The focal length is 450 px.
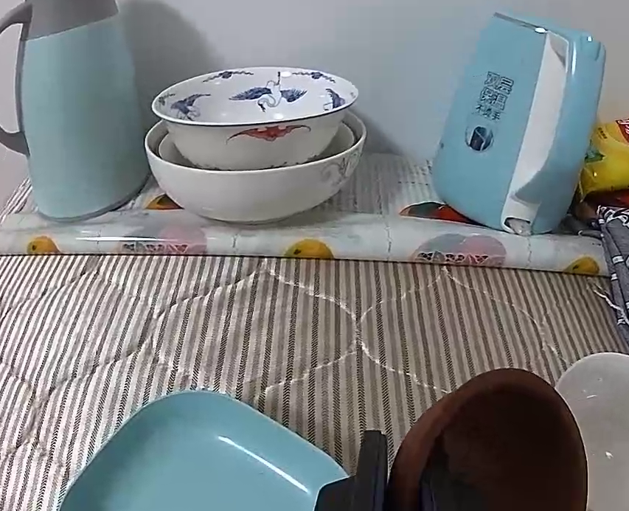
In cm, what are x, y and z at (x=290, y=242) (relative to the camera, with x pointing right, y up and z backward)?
(-1.9, 1.0, -35.9)

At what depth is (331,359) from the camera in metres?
0.299

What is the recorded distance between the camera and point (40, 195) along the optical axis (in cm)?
39.1

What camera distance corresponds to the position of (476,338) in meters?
0.316

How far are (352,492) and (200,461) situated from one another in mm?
170

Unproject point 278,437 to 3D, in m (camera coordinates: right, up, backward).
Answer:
(-0.021, -0.092, -0.220)

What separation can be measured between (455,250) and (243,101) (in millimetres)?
263

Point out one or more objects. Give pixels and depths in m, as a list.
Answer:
- blue plate [192,489]: 0.215 m

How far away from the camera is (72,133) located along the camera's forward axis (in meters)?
0.356

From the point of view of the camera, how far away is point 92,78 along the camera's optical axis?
34.2 centimetres

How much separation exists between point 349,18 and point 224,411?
1.279 feet

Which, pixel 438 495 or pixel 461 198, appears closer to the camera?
pixel 438 495

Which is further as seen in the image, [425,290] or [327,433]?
[425,290]

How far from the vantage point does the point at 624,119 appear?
1.406ft

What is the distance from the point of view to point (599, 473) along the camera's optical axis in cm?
22.7

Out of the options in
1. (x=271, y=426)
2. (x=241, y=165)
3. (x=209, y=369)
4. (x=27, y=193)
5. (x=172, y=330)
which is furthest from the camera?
(x=27, y=193)

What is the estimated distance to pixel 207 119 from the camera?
0.434m

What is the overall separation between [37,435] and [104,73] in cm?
29.1
